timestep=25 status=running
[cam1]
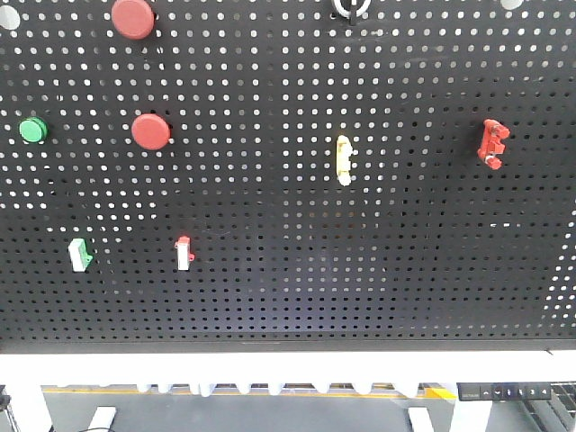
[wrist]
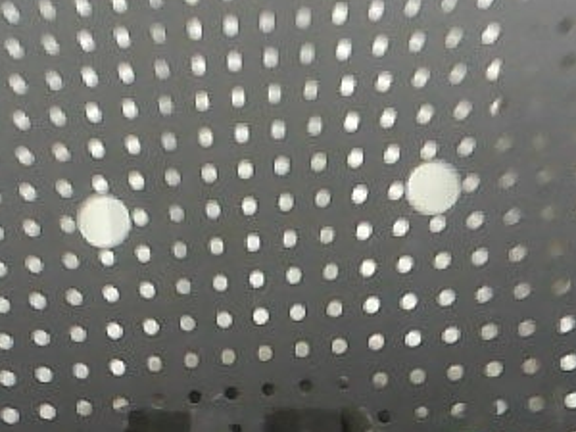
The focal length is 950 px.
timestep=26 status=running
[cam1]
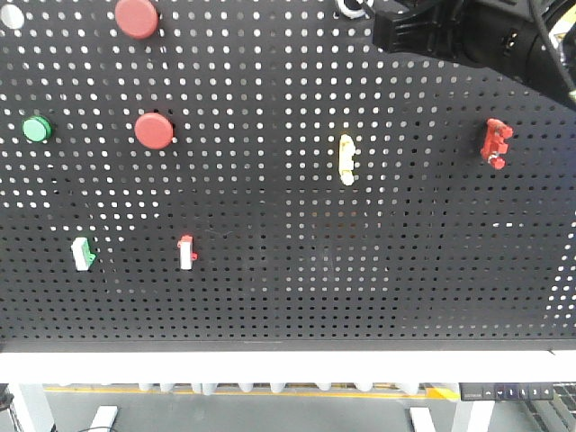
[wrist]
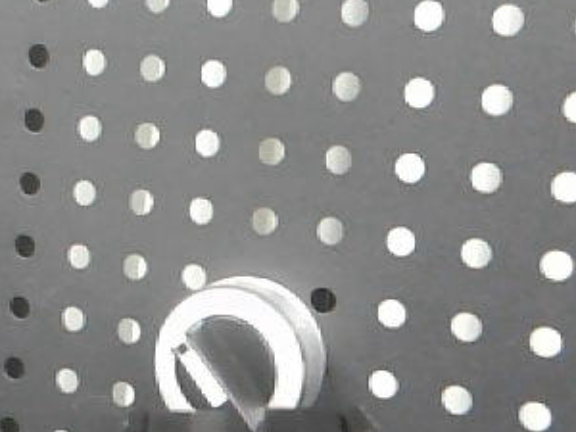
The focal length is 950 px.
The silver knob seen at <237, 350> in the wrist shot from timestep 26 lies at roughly 20cm from the camera.
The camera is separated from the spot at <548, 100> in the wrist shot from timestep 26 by 19cm.
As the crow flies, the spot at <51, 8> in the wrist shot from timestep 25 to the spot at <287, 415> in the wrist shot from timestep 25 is 34cm.
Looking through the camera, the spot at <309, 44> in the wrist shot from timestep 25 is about 41cm away.
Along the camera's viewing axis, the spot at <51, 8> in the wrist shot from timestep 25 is 41cm out.
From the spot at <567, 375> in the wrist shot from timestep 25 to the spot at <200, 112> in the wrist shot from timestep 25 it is 19cm.
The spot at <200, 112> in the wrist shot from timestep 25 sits 41cm from the camera.
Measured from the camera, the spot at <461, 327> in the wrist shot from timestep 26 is 20cm away.
